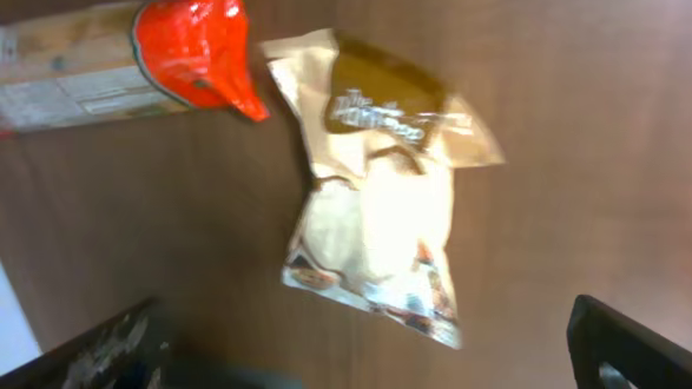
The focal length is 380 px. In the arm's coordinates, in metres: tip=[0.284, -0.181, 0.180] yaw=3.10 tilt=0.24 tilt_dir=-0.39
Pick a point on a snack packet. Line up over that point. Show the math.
Snack packet: pixel (394, 130)
Where the gripper would land: (427, 158)
Error right in the picture ≈ -0.019 m
Error up in the picture ≈ 0.017 m
Picture right, in the arm's axes = (cos(yaw), sin(yaw)) = (cos(3.10), sin(3.10)) = (-0.999, 0.042)
Picture up, in the arm's axes = (-sin(yaw), cos(yaw)) = (-0.042, -0.999)
Move = error right × picture right + error up × picture up = -0.019 × (-0.999, 0.042) + 0.017 × (-0.042, -0.999) = (0.018, -0.018) m
Target = tip + move = (0.284, -0.181) + (0.018, -0.018) = (0.302, -0.199) m
Distance to move = √(0.018² + (-0.018)²) = 0.025 m
Lined up to begin with (within 0.02 m)? 0.025 ≥ 0.02, so no
